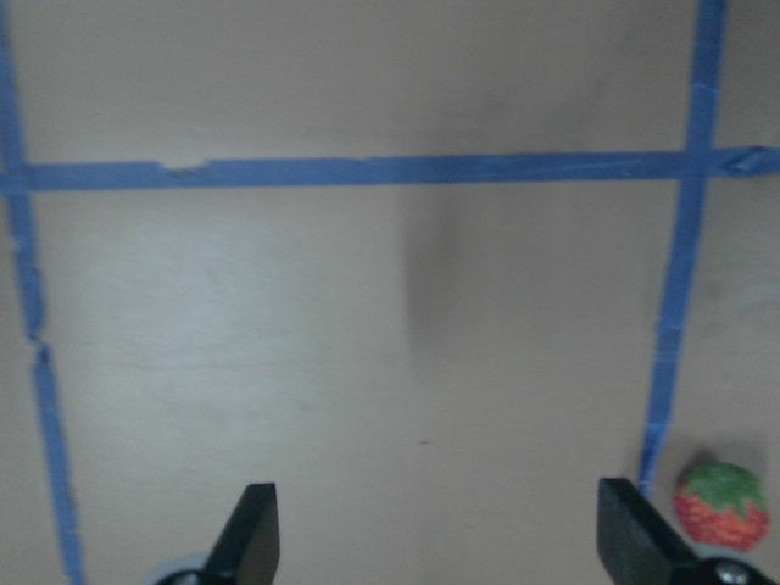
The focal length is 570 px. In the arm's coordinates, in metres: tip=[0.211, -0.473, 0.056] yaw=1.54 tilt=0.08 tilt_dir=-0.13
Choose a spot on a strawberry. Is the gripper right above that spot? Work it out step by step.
Strawberry: pixel (719, 496)
Where the gripper would land: (424, 405)
Error right in the image: about 0.111 m
Error up in the image: about -0.032 m
Image right, in the arm's axes = (cos(yaw), sin(yaw)) = (cos(1.54), sin(1.54)) = (0.031, 1.000)
Image up, in the arm's axes = (-sin(yaw), cos(yaw)) = (-1.000, 0.031)
Move = error right * image right + error up * image up = 0.111 * (0.031, 1.000) + (-0.032) * (-1.000, 0.031) = (0.035, 0.110) m
Target = tip + move = (0.211, -0.473) + (0.035, 0.110) = (0.246, -0.363) m
Length of the move = sqrt(0.035^2 + 0.110^2) = 0.115 m
Lined up (within 0.02 m)? 0.115 >= 0.02, so no
